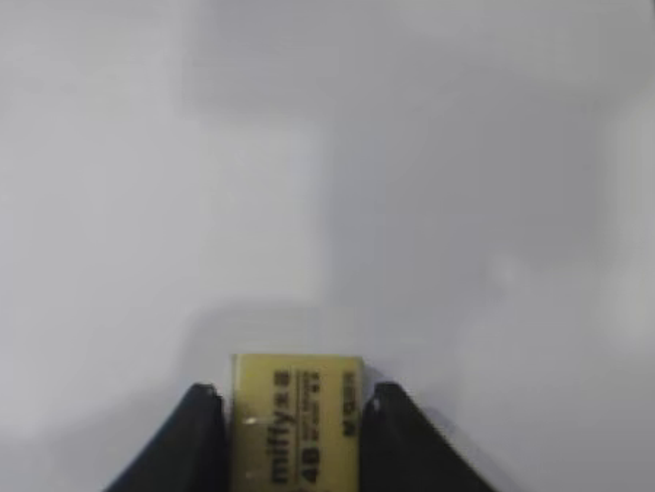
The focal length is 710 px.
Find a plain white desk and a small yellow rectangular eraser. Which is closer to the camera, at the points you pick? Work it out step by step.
Plain white desk: at (44, 152), depth ≈ 13.0 cm
Small yellow rectangular eraser: at (294, 451), depth ≈ 10.8 cm
Depths: 10.8 < 13.0
Closer to the camera: small yellow rectangular eraser
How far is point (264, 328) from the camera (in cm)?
12.8
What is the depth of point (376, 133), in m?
0.14
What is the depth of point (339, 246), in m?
0.13
